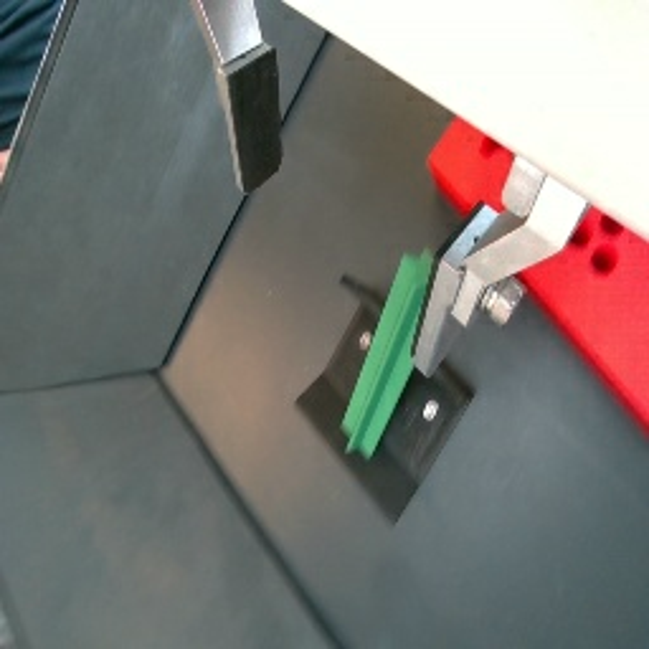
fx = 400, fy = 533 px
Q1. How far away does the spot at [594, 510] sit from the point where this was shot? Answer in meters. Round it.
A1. 0.30 meters

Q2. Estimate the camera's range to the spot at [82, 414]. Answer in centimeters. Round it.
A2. 46 centimeters

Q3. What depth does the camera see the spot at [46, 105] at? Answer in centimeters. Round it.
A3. 38 centimeters

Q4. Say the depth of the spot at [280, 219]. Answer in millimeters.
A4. 430 millimeters

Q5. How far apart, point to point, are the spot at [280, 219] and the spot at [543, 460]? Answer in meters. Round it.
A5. 0.30 meters

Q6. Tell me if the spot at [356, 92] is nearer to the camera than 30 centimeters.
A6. no

